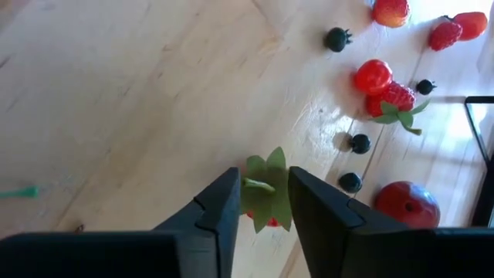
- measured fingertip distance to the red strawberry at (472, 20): 0.30 m.
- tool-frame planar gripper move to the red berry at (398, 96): 0.10 m right, 0.02 m up.
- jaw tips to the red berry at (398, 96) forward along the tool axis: 0.08 m.
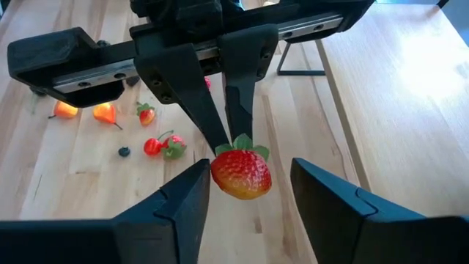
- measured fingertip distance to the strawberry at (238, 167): 0.01 m.
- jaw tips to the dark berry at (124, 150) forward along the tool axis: 0.22 m.
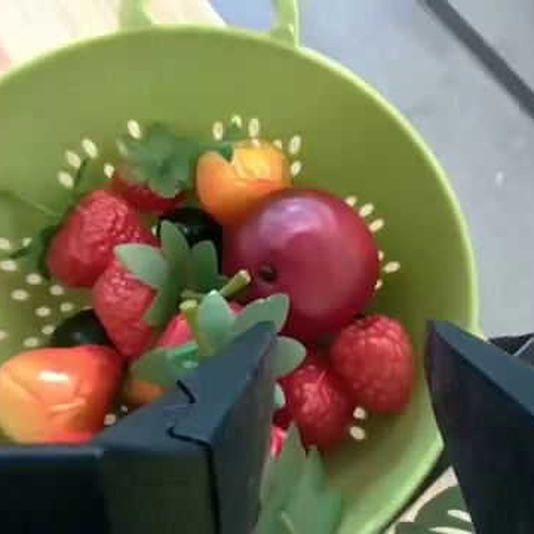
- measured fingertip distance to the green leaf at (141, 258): 0.06 m.
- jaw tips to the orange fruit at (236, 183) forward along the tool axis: 0.06 m.
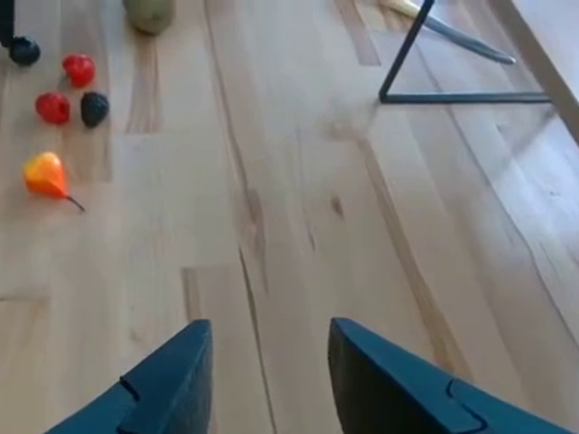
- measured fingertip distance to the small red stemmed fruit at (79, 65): 0.37 m.
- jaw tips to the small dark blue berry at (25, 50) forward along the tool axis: 0.35 m.
